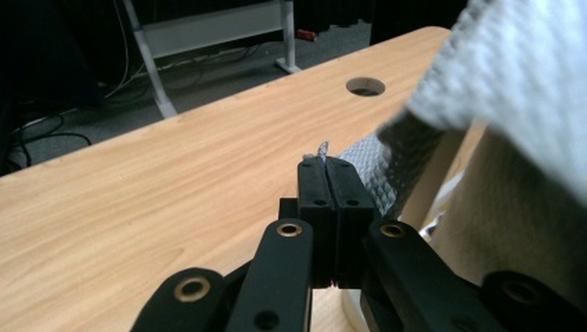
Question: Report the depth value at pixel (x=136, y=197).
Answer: 0.258 m

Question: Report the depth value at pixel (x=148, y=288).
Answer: 0.200 m

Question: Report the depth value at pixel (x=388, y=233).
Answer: 0.071 m

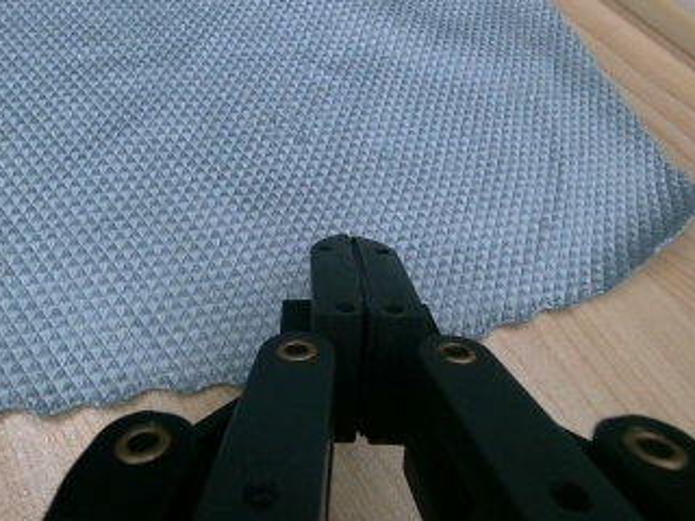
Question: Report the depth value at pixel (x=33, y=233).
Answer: 0.112 m

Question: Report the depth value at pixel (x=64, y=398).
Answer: 0.096 m

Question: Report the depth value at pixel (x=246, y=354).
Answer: 0.099 m

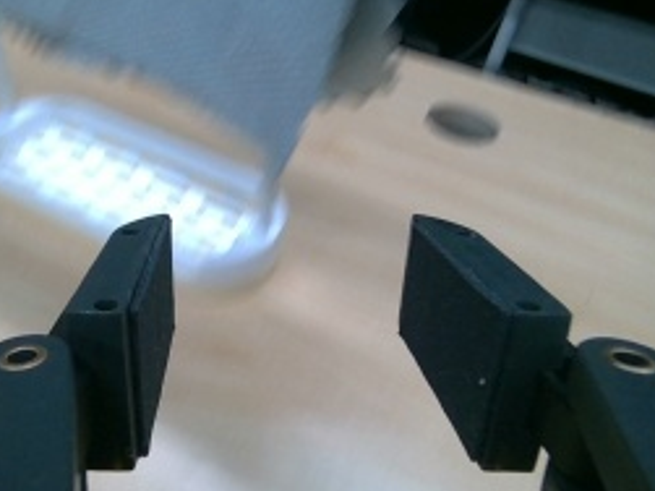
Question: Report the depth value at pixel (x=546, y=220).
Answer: 0.334 m

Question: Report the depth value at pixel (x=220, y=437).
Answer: 0.201 m

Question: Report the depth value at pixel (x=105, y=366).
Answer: 0.070 m

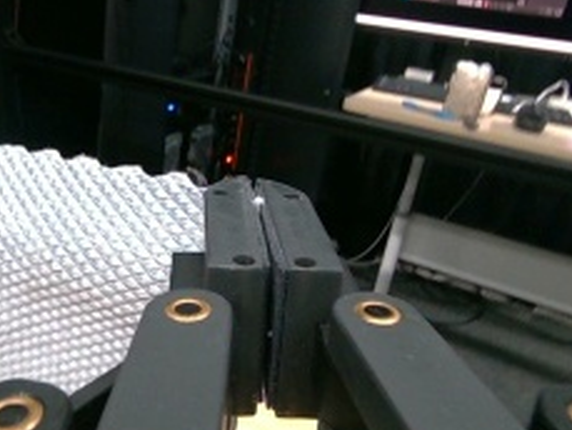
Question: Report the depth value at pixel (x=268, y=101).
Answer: 1.058 m

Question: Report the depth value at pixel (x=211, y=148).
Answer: 2.017 m

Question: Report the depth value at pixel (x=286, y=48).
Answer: 1.794 m

